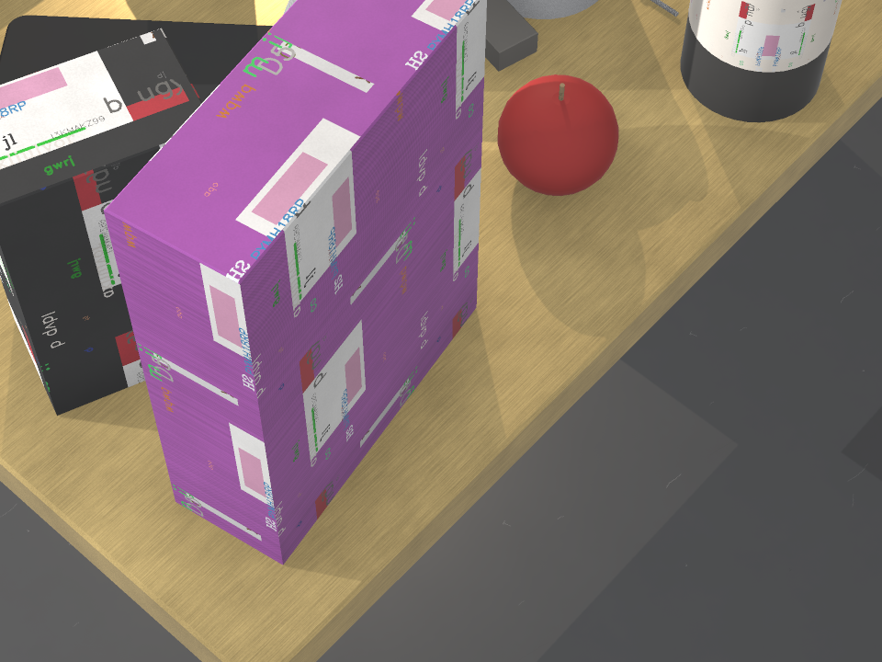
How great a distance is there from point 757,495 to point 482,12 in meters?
1.051

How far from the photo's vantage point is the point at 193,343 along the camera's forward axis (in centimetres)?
70.6

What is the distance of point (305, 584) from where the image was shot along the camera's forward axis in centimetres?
82.7

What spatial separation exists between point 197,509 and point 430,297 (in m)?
0.144

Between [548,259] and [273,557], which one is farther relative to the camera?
[548,259]

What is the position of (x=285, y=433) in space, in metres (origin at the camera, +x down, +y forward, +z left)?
(0.042, 0.755, 0.064)

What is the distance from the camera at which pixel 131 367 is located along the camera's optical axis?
87.1 cm

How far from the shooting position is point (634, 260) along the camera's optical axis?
36.45 inches

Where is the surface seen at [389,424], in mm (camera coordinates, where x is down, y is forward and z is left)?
(44, 873, 25)

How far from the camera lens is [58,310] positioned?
0.811 meters

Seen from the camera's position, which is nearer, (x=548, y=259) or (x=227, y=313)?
(x=227, y=313)

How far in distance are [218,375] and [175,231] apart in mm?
79

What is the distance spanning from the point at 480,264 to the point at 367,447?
0.121 metres

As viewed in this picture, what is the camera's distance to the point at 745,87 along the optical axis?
3.132 ft

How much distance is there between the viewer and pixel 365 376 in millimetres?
810

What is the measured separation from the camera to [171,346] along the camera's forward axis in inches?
28.33

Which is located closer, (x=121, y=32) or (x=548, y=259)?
(x=548, y=259)
